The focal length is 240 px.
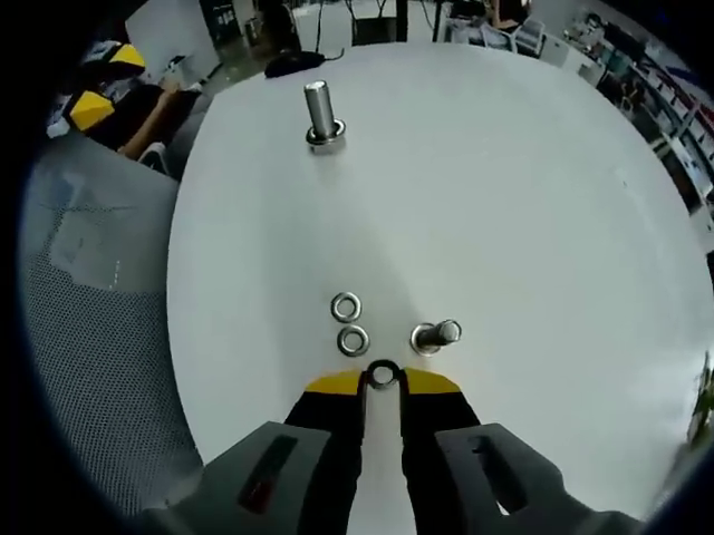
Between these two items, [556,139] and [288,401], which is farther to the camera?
[556,139]

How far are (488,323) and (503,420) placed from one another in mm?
69

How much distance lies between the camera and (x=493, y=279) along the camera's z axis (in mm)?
147

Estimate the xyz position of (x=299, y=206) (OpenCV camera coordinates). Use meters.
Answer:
(-0.059, -0.047, 0.174)

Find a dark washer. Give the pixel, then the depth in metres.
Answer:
(383,375), 0.124 metres

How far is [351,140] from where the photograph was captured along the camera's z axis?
199 mm

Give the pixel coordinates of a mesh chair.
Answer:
(78, 334)

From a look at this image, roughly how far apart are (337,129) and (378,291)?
146 millimetres

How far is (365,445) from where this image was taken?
113 mm

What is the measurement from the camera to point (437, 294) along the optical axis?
145mm

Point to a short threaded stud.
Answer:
(434, 336)

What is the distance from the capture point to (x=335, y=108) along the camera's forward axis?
0.224 meters

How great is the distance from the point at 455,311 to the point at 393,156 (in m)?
0.137

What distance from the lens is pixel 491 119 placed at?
0.697 feet

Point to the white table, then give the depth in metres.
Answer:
(502,190), 0.173 metres

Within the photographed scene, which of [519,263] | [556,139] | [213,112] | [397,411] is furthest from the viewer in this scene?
[213,112]

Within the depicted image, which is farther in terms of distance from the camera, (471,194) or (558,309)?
(471,194)

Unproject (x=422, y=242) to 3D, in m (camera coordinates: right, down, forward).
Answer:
(0.032, -0.016, 0.158)

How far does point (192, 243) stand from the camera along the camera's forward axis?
6.68 inches

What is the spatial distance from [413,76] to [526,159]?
204 millimetres

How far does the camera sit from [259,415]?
12.0cm
